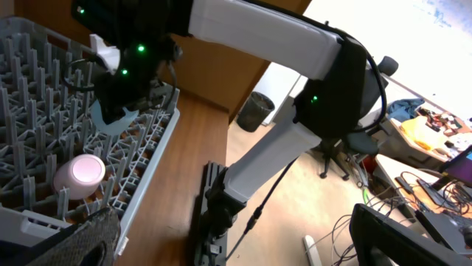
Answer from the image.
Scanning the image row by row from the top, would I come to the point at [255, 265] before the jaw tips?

No

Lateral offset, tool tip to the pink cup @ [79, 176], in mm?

Left by 262 millimetres

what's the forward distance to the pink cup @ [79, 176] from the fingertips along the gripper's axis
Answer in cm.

25.3 centimetres

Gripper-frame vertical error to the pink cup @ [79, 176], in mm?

Down by 166 millimetres

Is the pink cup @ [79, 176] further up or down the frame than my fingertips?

Up

